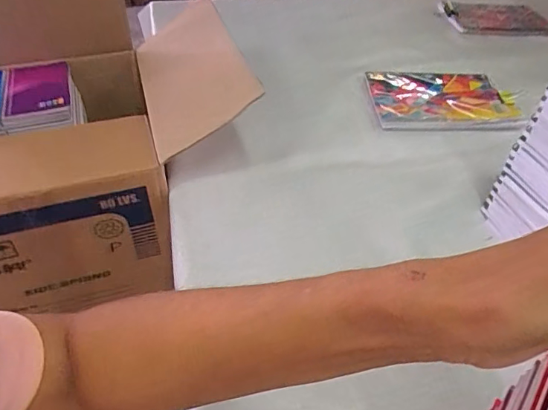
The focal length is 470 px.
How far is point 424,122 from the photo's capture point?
64.1 cm

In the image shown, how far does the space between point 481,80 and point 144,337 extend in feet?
2.142

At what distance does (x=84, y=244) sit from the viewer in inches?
21.33

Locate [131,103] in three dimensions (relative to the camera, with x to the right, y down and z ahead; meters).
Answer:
(-0.224, -0.160, 0.725)

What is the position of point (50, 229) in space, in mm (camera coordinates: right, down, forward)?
(-245, 27, 511)

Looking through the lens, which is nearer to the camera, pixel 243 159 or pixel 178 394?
pixel 178 394

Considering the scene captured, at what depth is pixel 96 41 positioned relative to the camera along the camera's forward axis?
0.649m

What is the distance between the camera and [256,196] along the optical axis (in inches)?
22.37

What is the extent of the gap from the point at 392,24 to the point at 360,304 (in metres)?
0.831

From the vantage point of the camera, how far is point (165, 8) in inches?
36.29

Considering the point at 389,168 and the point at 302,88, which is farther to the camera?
the point at 302,88

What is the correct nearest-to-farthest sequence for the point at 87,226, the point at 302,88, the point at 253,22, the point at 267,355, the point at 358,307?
1. the point at 358,307
2. the point at 267,355
3. the point at 87,226
4. the point at 302,88
5. the point at 253,22

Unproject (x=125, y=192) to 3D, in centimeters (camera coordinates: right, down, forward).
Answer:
(-16.2, -1.5, 50.7)

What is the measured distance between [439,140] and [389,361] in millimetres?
474

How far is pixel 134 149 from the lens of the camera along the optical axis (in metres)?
0.529

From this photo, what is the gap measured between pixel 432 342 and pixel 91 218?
0.435 m

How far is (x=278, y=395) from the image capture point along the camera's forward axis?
0.375m

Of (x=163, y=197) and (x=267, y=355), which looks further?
(x=163, y=197)

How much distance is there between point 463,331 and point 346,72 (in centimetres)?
63.7

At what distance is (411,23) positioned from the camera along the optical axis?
890 mm

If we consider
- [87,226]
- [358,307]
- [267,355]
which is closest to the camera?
[358,307]

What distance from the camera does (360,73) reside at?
73.4 cm

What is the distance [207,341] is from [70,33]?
0.565 meters
